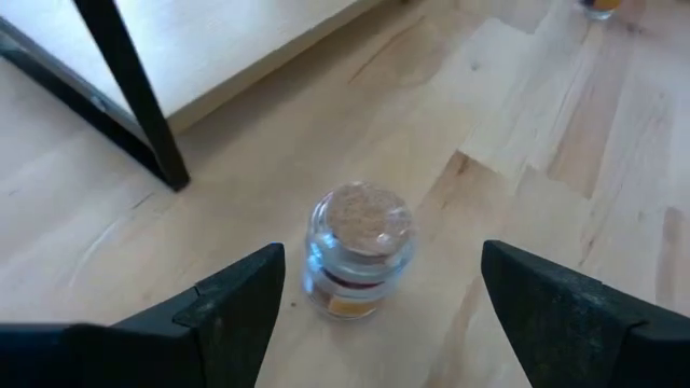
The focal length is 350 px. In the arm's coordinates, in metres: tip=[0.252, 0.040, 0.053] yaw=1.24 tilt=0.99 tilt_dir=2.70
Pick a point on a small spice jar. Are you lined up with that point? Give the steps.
Small spice jar: pixel (360, 232)
Where the gripper would land if lowered straight down: (372, 271)
Error right in the picture ≈ -0.005 m
Error up in the picture ≈ 0.010 m
Picture right, in the arm's axes = (cos(yaw), sin(yaw)) = (cos(1.24), sin(1.24)) = (0.325, 0.946)
Picture up, in the arm's axes = (-sin(yaw), cos(yaw)) = (-0.946, 0.325)
Move = error right * picture right + error up * picture up = -0.005 * (0.325, 0.946) + 0.010 * (-0.946, 0.325) = (-0.011, -0.001) m
Goal = tip + move = (0.252, 0.040) + (-0.011, -0.001) = (0.241, 0.039) m
Distance to move = sqrt((-0.011)^2 + (-0.001)^2) = 0.011 m
Lined up (within 0.02 m)? 0.011 < 0.02, so yes
